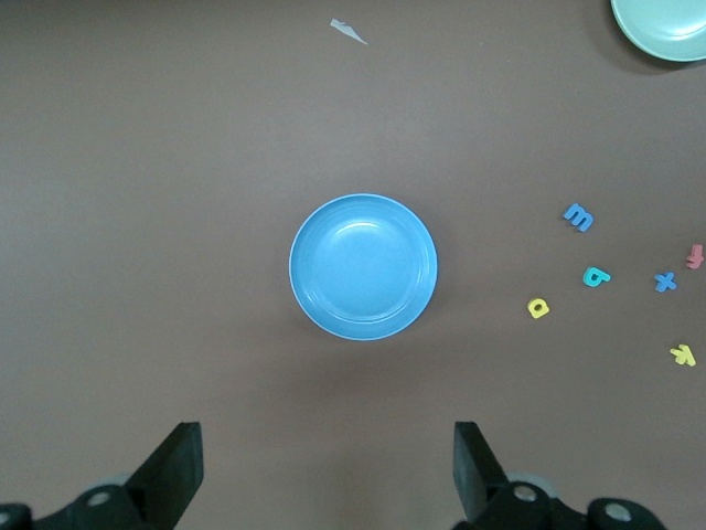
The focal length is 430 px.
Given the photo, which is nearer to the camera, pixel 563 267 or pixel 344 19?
pixel 344 19

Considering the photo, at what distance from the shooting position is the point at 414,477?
2.088ft

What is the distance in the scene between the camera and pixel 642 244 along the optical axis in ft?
1.91

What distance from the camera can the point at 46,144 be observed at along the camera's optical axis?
579 millimetres

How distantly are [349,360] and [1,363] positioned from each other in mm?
513

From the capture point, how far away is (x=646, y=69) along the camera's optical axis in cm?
54.9

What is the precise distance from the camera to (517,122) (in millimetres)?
563

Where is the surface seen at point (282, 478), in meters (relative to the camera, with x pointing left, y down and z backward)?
(0.111, 0.315, -0.642)

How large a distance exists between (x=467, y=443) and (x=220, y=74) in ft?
1.88

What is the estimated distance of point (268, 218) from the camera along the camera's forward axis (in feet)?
1.93

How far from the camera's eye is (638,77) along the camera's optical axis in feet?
1.81

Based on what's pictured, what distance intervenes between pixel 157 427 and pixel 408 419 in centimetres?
37.5

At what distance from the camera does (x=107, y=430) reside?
0.64m

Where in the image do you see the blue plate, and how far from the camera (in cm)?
(363, 266), 58.9 cm

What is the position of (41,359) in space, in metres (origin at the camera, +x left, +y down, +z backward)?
(0.464, 0.132, -0.623)

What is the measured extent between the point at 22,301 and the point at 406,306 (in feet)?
1.81
